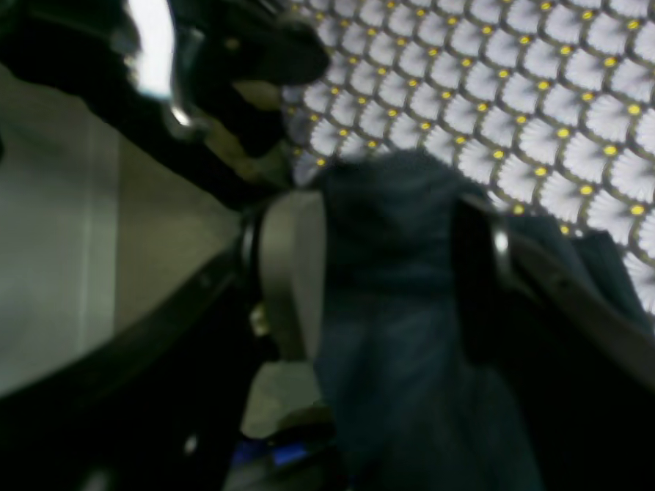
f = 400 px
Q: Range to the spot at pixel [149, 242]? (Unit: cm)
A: 135.7 centimetres
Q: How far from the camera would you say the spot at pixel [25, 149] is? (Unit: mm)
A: 1295 millimetres
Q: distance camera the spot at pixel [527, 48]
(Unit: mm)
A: 236 millimetres
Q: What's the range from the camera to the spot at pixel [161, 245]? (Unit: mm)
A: 1334 millimetres
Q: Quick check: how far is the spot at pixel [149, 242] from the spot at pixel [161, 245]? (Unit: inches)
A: 2.0 inches
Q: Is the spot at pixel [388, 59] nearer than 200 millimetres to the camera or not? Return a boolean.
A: false
